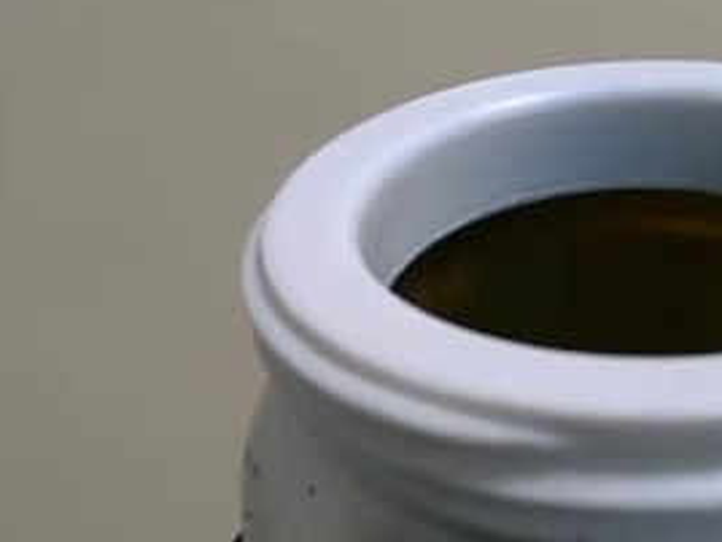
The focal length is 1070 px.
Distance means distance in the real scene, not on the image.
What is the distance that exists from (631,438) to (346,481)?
0.021 m

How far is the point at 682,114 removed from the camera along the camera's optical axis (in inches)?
3.52

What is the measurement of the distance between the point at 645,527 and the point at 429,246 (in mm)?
39

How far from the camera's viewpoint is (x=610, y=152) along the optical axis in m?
0.092

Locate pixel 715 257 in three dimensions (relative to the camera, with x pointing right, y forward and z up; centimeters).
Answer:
(3.2, 9.2, 0.1)

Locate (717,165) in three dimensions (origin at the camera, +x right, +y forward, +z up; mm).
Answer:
(31, 90, 9)

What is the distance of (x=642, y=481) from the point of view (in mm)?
59

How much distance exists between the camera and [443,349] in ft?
0.216

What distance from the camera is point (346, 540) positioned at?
71mm

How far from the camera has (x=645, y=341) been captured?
96 mm

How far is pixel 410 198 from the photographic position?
0.294 feet

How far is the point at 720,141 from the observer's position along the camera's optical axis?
0.293 feet
